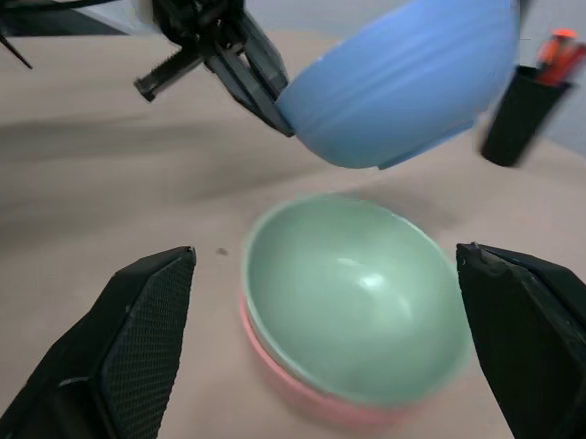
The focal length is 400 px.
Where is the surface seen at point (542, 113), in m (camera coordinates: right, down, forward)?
(0.315, -0.134, 0.493)

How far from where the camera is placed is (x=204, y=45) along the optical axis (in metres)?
0.255

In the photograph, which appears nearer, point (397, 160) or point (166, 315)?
point (166, 315)

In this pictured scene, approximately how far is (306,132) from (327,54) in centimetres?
5.2

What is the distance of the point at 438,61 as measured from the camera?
0.195 meters

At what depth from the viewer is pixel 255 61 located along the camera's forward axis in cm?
26.5

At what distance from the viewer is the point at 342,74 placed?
20.5 centimetres

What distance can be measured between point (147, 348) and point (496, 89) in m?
0.231

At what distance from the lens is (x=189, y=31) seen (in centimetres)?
25.2

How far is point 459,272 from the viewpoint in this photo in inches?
3.94

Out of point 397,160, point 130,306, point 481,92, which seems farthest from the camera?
point 397,160

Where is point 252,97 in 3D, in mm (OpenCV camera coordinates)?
(-27, -81, 261)

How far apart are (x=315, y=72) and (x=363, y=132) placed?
0.139 ft

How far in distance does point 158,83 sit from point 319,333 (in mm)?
210

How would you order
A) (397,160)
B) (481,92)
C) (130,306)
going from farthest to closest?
(397,160) > (481,92) > (130,306)

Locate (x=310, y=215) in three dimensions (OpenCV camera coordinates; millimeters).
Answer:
(12, -3, 271)

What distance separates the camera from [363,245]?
0.294 m

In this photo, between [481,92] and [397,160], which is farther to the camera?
[397,160]

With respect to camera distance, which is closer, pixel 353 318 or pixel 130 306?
pixel 130 306

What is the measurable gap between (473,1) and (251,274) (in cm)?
18.4

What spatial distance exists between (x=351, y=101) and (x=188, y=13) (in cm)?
12.1

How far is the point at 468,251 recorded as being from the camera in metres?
0.095

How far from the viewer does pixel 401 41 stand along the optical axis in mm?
191
